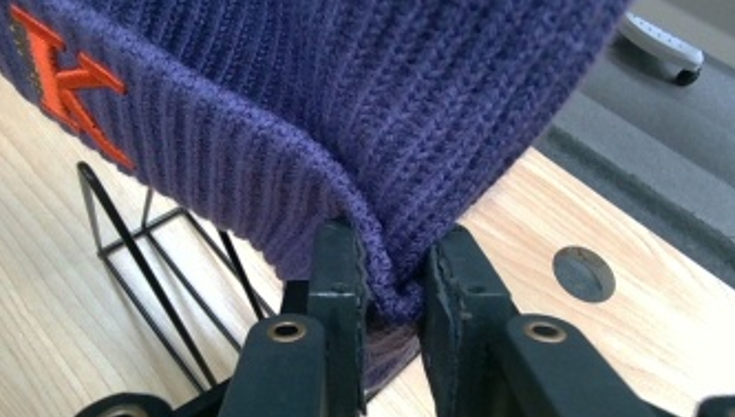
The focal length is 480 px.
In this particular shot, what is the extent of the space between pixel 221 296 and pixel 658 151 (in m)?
1.431

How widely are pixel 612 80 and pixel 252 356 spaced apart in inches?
68.67

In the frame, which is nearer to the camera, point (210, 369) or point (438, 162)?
point (438, 162)

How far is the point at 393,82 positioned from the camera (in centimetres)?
7.6

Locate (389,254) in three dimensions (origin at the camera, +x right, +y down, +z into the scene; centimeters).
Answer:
(0.4, 0.9, 8.8)

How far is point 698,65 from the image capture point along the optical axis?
153.1 cm

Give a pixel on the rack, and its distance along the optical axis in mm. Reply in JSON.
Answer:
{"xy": [157, 268], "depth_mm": 319}

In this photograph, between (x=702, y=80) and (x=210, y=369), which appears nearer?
(x=210, y=369)

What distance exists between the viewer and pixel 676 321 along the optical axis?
36.1cm

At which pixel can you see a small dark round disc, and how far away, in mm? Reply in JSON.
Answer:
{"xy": [583, 272], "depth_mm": 378}

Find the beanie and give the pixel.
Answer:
(323, 60)

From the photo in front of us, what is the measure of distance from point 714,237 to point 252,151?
1.440 metres

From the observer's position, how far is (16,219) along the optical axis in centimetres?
32.4

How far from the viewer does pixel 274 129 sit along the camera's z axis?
0.300 ft

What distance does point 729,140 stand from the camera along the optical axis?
1.465 metres

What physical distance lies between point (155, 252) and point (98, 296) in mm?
46

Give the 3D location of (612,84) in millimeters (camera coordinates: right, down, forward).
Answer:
(765, -386, 1541)

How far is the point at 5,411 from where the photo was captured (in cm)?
25.4

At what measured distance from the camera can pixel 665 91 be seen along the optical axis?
1.561 metres

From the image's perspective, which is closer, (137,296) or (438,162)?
(438,162)
